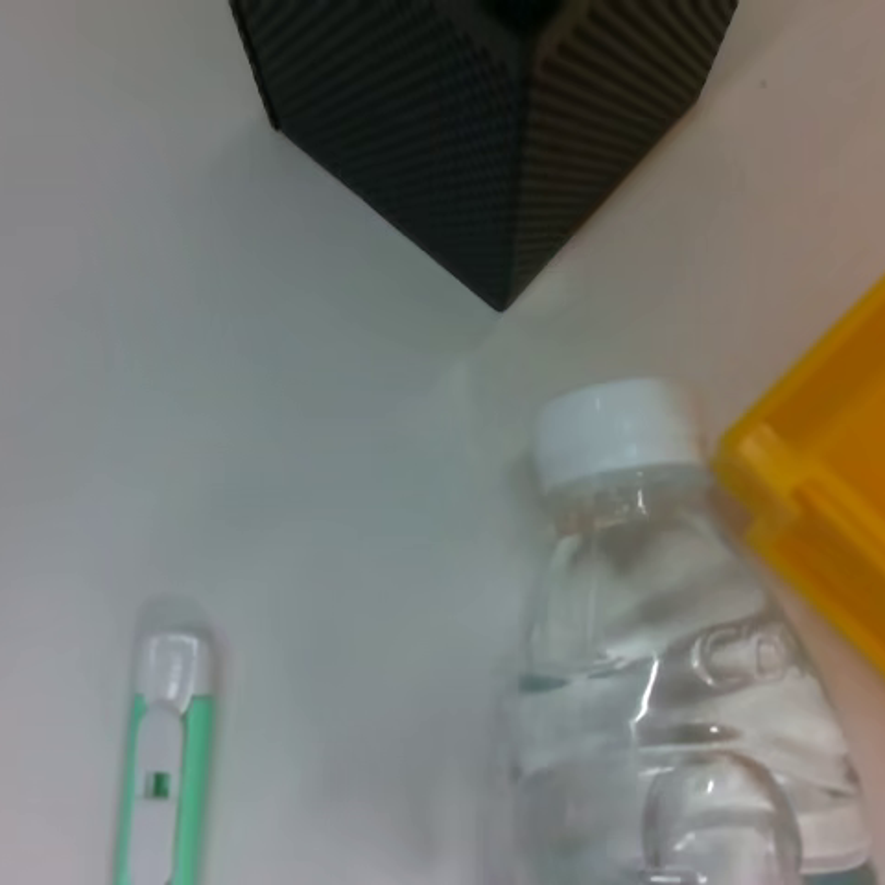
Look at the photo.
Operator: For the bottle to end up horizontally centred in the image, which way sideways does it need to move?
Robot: left
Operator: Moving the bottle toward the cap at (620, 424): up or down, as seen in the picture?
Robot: up
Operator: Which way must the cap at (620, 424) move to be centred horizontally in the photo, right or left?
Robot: left
